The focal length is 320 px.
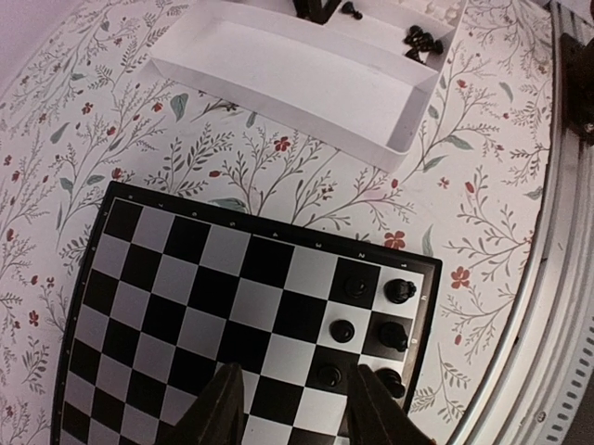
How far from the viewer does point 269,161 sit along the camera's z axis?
26.0cm

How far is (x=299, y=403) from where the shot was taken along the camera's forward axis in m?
0.193

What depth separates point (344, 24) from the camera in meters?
0.301

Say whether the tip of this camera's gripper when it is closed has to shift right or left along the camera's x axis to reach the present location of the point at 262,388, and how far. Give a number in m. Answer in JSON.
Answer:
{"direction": "left", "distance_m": 0.023}

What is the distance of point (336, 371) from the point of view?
19.7 cm

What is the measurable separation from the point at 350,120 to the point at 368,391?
0.235m

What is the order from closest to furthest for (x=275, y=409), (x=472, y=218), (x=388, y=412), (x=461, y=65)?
(x=388, y=412) < (x=275, y=409) < (x=472, y=218) < (x=461, y=65)

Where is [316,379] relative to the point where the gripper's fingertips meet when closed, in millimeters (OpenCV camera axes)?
(14, 58, 103)

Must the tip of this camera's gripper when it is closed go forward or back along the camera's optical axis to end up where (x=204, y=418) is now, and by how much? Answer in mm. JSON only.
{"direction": "back", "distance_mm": 32}

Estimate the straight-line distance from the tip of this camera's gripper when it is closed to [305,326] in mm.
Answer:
116

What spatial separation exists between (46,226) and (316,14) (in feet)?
1.156

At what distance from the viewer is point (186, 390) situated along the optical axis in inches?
7.78

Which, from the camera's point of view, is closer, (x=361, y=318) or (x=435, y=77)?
(x=361, y=318)

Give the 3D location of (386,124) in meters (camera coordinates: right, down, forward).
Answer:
(0.081, -0.083, 0.263)

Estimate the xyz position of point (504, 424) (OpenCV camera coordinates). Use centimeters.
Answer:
(17.8, 17.4, 18.7)

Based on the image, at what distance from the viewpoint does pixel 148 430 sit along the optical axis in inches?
7.43

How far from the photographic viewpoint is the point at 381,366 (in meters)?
0.197

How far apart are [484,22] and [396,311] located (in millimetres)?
376

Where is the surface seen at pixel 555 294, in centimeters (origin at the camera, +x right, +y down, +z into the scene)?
(23.7, 6.9, 21.4)

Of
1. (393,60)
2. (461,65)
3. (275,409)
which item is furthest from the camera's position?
(461,65)

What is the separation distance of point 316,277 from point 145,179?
175mm

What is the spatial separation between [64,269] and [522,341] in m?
0.418

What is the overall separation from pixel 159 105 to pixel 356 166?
0.664 ft

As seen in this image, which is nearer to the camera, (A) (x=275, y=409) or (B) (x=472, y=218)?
(A) (x=275, y=409)

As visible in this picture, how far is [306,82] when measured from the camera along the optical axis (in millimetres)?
280

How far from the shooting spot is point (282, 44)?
11.63 inches

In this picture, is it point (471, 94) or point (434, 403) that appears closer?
point (434, 403)
